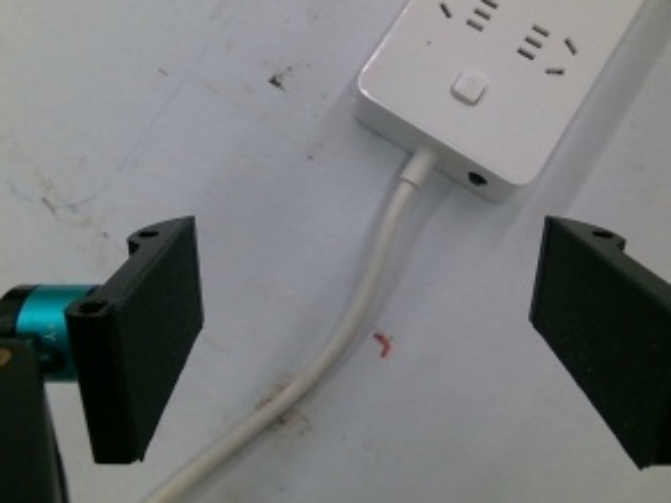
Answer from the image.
closer: the surface at (529, 345) or the surface at (603, 249):
The surface at (603, 249)
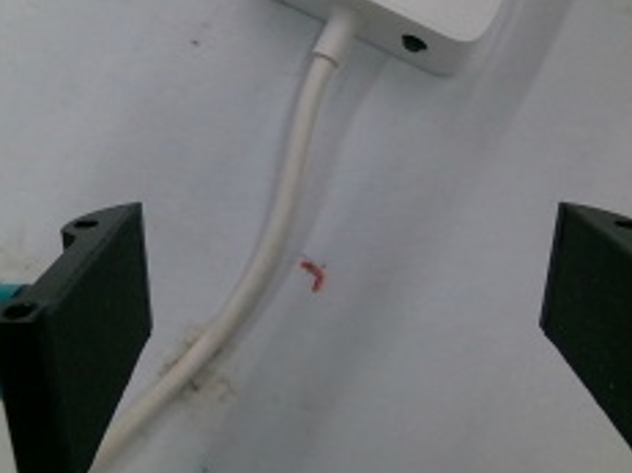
closer: the surface at (217, 151) or the surface at (28, 326):
The surface at (28, 326)
